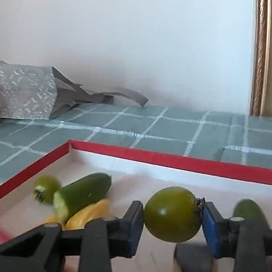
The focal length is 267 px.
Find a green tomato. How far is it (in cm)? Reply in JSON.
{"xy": [172, 219], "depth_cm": 12.7}
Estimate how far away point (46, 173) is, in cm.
32.3
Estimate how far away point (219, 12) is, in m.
0.647
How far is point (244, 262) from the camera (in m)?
0.066
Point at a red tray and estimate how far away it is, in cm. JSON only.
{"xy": [180, 160], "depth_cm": 32.3}
